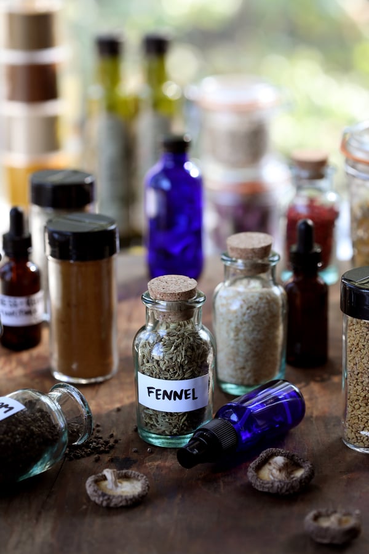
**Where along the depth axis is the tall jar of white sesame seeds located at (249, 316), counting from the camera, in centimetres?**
88.7 cm

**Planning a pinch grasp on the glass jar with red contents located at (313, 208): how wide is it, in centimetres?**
4.5 cm

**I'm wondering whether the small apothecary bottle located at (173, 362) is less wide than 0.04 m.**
no

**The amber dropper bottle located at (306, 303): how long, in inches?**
4.3 in

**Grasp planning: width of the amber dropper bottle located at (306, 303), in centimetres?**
2.9 cm

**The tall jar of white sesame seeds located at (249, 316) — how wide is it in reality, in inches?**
2.0 in

